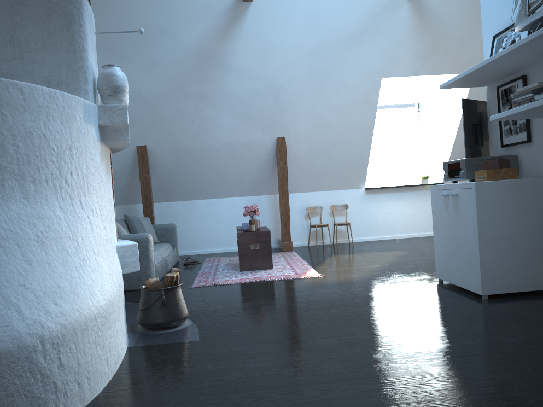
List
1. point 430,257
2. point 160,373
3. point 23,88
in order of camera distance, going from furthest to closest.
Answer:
point 430,257 → point 160,373 → point 23,88

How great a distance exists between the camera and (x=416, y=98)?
8.97m

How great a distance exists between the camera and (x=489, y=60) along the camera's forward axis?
12.2 feet

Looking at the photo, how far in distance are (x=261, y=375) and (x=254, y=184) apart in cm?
602

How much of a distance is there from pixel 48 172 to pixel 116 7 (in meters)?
4.43

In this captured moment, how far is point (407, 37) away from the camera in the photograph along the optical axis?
272 inches

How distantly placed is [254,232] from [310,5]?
3119 mm

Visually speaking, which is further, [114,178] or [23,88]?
[114,178]

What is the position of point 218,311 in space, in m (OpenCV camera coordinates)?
(-0.44, 0.90, 4.02)

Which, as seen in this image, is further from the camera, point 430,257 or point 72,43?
point 430,257

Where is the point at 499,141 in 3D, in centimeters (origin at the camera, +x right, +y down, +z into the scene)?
(212, -57, 449)

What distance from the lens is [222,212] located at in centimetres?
854

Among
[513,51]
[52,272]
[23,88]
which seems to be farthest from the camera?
[513,51]

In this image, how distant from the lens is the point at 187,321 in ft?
12.4

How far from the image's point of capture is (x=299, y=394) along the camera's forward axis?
7.35 ft

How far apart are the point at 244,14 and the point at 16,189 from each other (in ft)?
15.9

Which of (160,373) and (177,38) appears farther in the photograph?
(177,38)

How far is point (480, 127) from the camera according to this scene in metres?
4.69

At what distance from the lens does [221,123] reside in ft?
24.7

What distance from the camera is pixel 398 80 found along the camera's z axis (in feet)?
24.7

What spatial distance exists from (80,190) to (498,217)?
3.04 m

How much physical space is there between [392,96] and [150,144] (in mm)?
4367

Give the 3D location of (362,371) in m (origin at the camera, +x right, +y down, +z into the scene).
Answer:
(0.46, 0.85, 2.46)
